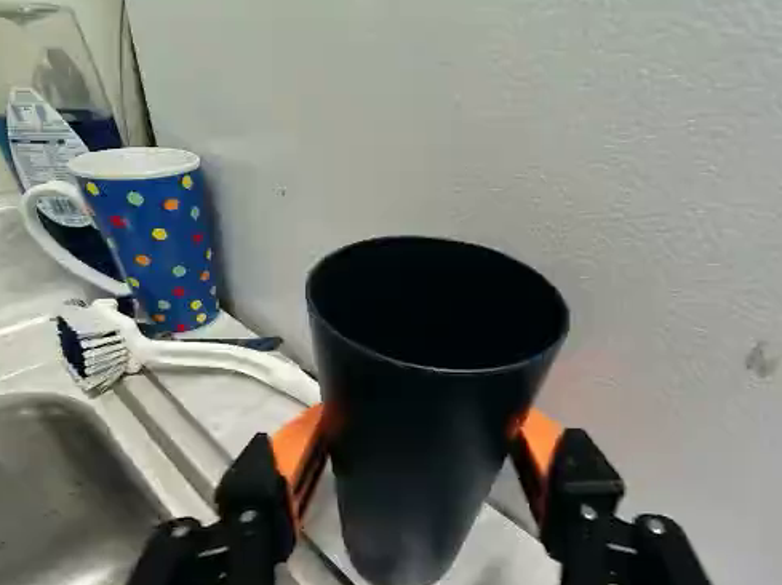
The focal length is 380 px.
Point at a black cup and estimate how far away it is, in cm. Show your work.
Position in the image: (438, 333)
Endpoints: (339, 506), (467, 243)
Apparent span = √((467 - 339)² + (506 - 243)²) = 292 px
Physical span ≈ 12.6 cm
Distance = focal length · physical span / apparent span = 380 · 12.6 / 292 = 16.4 cm
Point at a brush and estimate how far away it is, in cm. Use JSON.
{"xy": [104, 347], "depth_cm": 27.1}
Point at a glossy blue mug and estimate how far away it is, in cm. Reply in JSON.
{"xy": [139, 195], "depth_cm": 27.0}
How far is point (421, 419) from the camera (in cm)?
10.7
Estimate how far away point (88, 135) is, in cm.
30.2
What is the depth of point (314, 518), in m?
0.230
